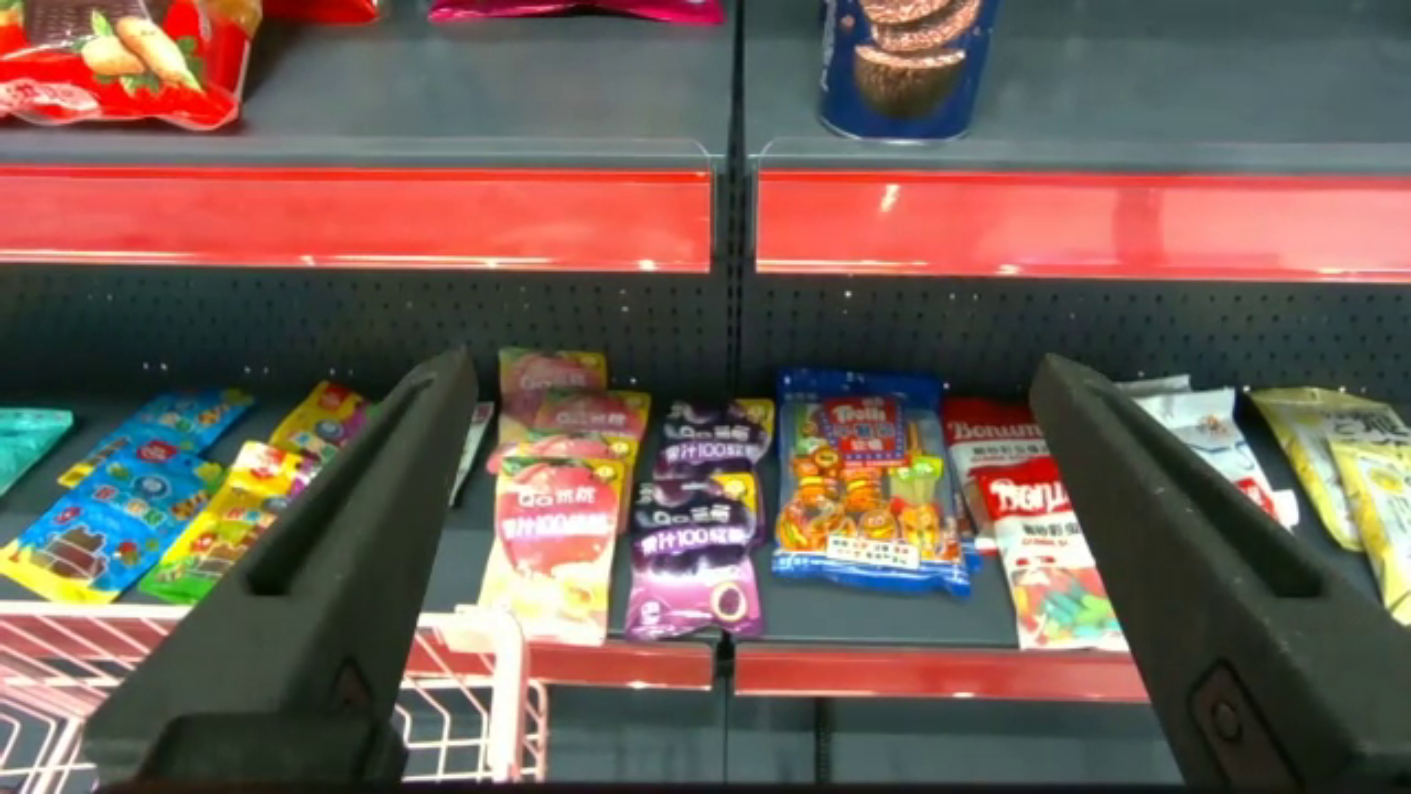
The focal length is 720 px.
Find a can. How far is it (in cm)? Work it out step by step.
Location: (905, 45)
Edge pixels: (823, 70), (979, 70)
Span in pixels = 979 − 823 = 156 px
Actual span ≈ 6.0 cm
Depth = focal length × actual span / span in pixels = 720 × 6.0 / 156 = 27.7 cm
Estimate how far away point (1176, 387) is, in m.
0.708
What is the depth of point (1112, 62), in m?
0.335
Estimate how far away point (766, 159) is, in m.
0.277
